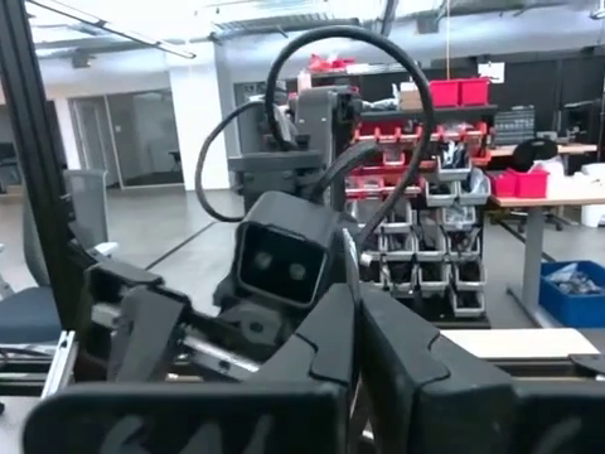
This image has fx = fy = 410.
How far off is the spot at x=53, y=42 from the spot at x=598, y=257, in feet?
19.9 ft
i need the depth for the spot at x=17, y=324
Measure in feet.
5.5 ft
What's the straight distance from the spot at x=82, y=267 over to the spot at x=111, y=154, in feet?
18.3 ft
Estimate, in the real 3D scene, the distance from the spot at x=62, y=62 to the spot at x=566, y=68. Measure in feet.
19.1 ft
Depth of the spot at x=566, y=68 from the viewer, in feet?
12.7 ft
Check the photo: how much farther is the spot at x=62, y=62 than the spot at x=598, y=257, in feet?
7.8 ft
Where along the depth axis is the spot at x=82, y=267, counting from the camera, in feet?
1.8 ft
